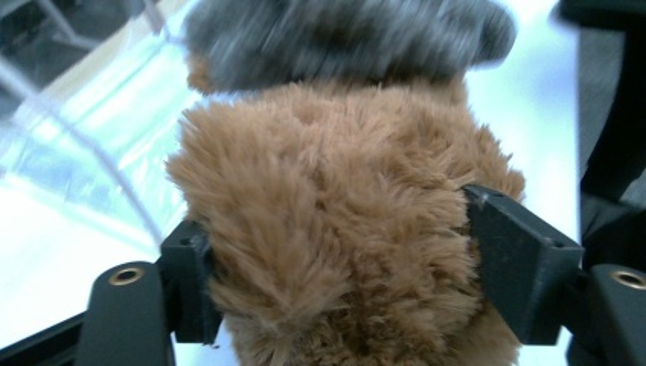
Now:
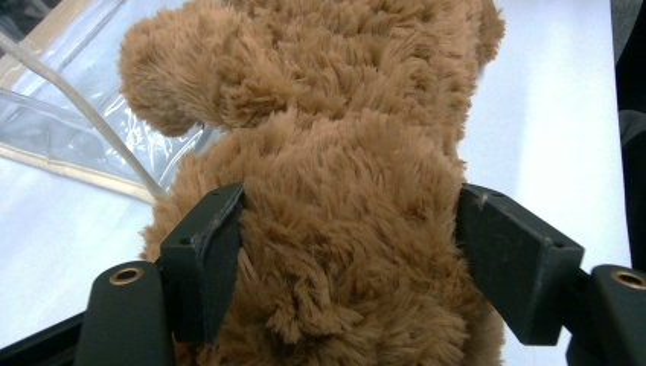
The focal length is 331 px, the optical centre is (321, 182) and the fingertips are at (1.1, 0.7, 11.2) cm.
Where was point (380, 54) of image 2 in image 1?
[356, 168]
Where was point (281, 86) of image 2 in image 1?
[292, 181]
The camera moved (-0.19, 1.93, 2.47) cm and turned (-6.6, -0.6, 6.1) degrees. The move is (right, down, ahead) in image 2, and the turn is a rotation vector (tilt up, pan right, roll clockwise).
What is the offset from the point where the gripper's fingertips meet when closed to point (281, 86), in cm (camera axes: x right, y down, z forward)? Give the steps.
Match in image 1: (292, 181)
Lens distortion: small
Corrected for the turn = (292, 181) rotated by (6.6, 0.6, -6.1) degrees = (293, 146)
Parallax in y = 146 - 86 = 60 px
Pixels from centre = 146 - 182 = -36 px
Depth = (focal length · move down - pixels from centre · move ahead) / parallax = (331 · 1.93 - (-36) · 2.47) / 60 = (638.83 - (-88.92)) / 60 = 727.75 / 60 = 12.1 cm
Right of the camera = (x - centre x) · depth / focal length = (281 - 321) · 12.1 / 331 = -1.5 cm
Down from the camera = (y - centre y) · depth / focal length = (86 - 182) · 12.1 / 331 = -3.5 cm
From the fingertips = (right, down, depth) - fingertips = (-1.5, -3.5, 12.1) - (1.1, 0.7, 11.2) = (-2.6, -4.2, 0.9) cm
Between the fingers? no
